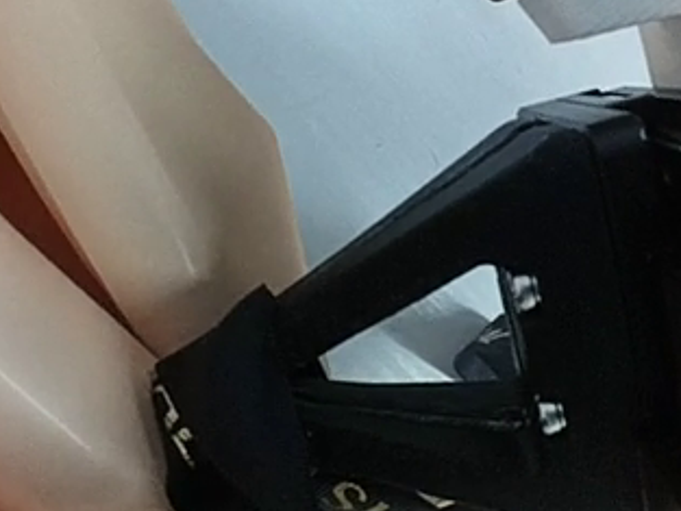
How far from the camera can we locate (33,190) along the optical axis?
13.1 cm

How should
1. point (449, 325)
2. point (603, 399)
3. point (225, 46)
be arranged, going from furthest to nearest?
1. point (449, 325)
2. point (225, 46)
3. point (603, 399)

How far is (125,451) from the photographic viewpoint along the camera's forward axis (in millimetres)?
116

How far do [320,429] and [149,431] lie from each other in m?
0.029

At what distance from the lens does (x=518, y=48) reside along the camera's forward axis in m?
0.276

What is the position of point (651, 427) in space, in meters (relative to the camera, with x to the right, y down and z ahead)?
(0.047, 0.027, 0.104)

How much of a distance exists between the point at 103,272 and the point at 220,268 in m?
0.023

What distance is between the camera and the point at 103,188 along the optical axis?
13.0 cm

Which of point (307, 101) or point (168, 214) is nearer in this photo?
point (168, 214)

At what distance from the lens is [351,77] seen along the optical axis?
237 mm

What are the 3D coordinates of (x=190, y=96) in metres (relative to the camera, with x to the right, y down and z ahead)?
(-0.027, -0.029, 0.131)

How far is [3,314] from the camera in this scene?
0.108 m

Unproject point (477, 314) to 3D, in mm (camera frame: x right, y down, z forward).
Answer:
(46, 20, 246)

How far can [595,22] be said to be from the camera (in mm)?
106

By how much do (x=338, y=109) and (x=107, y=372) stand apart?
0.137 meters

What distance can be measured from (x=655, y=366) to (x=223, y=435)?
6.5cm

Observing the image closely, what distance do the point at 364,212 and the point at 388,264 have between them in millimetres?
121

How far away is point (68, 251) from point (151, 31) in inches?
1.77

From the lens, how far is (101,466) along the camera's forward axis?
0.113 metres

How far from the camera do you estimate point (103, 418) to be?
0.116 meters

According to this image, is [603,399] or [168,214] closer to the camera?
[603,399]

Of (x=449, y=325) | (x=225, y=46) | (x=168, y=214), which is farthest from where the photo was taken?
(x=449, y=325)

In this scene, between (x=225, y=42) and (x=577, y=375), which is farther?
(x=225, y=42)
